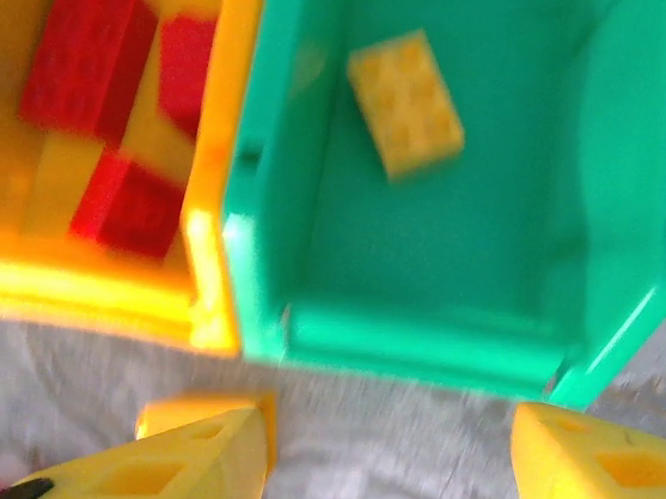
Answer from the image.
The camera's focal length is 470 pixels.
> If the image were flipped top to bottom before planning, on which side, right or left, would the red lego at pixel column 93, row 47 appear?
left
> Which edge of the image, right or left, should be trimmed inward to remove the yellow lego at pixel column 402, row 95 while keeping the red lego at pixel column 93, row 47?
right
